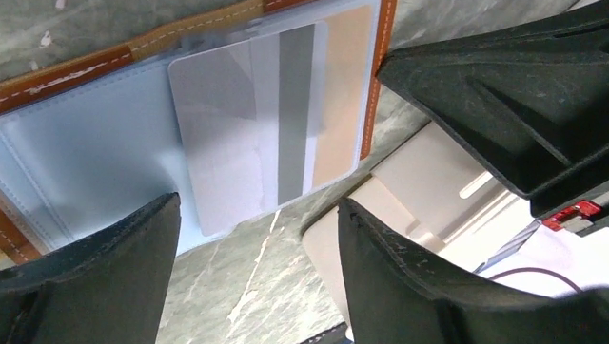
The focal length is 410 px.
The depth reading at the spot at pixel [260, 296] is 27.7 centimetres.
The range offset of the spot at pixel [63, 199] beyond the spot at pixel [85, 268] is 4.6 centimetres.
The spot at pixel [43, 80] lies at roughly 10.2 centimetres from the camera.
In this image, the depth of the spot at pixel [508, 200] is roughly 21.0 centimetres.
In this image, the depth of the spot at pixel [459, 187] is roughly 22.0 centimetres.
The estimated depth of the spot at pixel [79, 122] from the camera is 11.2 centimetres.
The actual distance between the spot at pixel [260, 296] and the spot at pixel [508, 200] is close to 16.2 centimetres.
